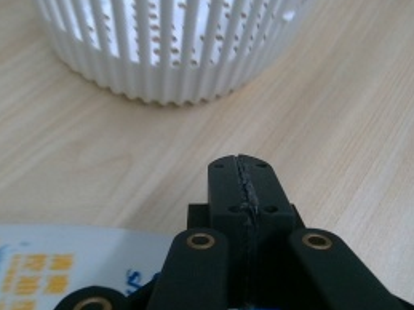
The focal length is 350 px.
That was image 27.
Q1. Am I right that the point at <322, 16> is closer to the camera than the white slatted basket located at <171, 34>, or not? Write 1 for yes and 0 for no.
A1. 0

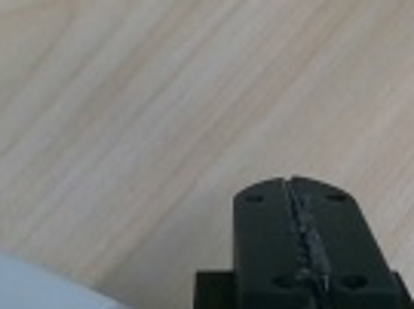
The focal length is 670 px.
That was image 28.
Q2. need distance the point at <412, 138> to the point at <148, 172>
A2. 2.2 inches

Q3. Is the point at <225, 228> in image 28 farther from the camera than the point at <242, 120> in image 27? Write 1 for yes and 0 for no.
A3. 0

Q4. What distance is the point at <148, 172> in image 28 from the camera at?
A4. 5.3 inches

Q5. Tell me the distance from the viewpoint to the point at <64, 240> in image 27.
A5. 4.1 inches

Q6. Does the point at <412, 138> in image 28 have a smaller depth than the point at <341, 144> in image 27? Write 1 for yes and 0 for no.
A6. 1

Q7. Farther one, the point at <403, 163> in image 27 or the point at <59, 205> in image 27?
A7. the point at <403, 163> in image 27

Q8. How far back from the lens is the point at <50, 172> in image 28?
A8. 5.2 inches

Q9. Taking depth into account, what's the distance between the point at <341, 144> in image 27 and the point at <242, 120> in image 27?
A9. 2.0 inches

